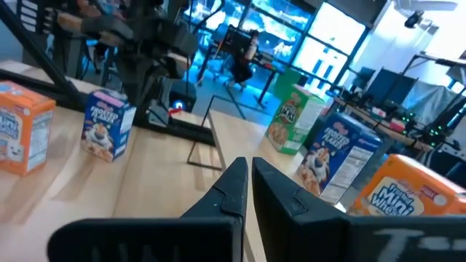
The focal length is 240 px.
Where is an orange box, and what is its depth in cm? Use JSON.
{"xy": [26, 108], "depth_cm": 31.9}
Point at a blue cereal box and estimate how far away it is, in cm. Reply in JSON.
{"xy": [111, 113], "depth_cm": 42.4}
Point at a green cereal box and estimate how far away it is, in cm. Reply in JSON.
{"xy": [301, 106], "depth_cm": 42.7}
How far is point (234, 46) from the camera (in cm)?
435.4
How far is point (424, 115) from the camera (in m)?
3.226
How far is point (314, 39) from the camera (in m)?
4.646
